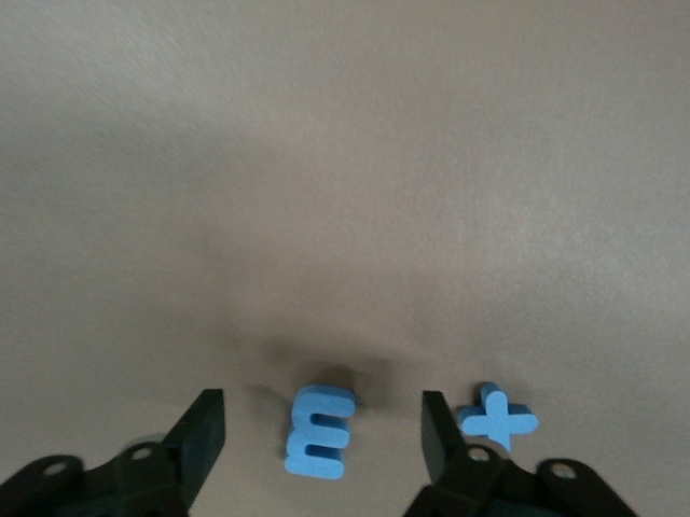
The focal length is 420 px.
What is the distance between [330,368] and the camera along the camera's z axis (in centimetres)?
16.8

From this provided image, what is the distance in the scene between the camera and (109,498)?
0.102 meters

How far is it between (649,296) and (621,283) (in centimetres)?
1.3

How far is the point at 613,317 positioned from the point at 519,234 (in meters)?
0.052

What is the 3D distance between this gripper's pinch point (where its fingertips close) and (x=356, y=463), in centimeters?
2.8

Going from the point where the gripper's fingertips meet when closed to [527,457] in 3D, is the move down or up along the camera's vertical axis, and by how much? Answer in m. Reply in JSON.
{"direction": "down", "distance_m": 0.020}

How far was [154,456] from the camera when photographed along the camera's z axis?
0.357 ft

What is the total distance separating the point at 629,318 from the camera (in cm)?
16.5

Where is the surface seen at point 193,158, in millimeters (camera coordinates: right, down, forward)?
(-58, -39, 155)

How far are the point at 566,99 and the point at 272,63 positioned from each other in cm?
10.8

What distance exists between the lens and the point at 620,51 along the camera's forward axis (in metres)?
0.149

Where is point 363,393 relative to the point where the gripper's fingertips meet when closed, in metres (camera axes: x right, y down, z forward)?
(0.017, -0.009, 0.006)

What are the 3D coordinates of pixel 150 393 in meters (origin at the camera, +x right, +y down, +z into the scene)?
(-0.081, 0.053, 0.169)

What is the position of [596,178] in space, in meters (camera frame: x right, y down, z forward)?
(0.094, -0.032, 0.156)

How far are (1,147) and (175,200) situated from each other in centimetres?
6.6

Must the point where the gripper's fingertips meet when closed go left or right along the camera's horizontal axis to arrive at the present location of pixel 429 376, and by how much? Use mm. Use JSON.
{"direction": "right", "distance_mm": 43}

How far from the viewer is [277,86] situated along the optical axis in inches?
5.94

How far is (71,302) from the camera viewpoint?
0.536 feet

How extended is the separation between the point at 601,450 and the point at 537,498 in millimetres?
98

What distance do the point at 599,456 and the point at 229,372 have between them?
0.159m

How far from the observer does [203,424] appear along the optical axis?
133 mm

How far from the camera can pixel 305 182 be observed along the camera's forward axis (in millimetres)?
156

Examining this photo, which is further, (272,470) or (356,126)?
(272,470)

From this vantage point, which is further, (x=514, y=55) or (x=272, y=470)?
(x=272, y=470)
